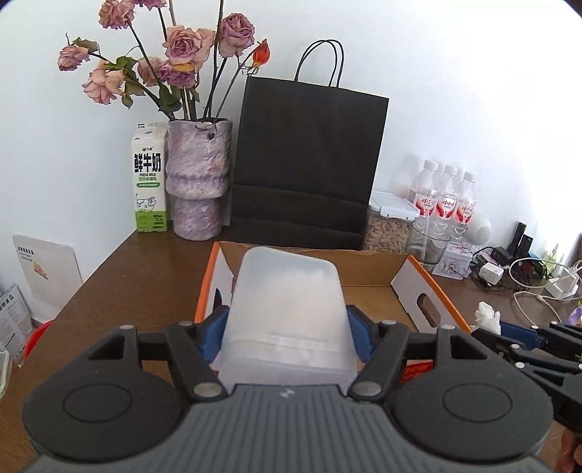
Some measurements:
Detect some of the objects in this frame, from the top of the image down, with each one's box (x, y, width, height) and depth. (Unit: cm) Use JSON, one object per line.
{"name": "dried rose", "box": [219, 13, 36, 45], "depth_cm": 30.3}
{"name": "dried rose", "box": [163, 25, 52, 46], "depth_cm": 28.8}
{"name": "black paper bag", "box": [228, 40, 160, 209], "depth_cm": 46.6}
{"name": "dried rose", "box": [137, 57, 26, 30], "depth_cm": 39.0}
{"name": "dried rose", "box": [158, 60, 38, 28], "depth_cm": 31.2}
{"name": "dried rose", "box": [82, 69, 42, 35], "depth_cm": 29.6}
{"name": "marbled vase", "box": [166, 120, 66, 80], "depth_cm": 46.1}
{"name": "milk carton", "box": [132, 123, 36, 108], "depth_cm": 46.6}
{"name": "clear plastic bottle", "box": [408, 160, 30, 59], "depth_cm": 55.0}
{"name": "clear plastic bottle", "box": [434, 165, 24, 68], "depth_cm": 55.8}
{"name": "clear plastic bottle", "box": [451, 172, 25, 69], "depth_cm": 55.9}
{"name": "marbled vase", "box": [173, 198, 49, 43], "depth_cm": 53.0}
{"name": "white round device", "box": [463, 213, 28, 33], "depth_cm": 57.0}
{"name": "clear glass cup", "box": [406, 220, 45, 53], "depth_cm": 50.7}
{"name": "cardboard box", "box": [195, 242, 275, 91], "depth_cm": 48.0}
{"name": "white power adapter", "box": [478, 262, 26, 23], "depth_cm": 53.3}
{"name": "white tissue", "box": [475, 302, 26, 33], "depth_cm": 18.1}

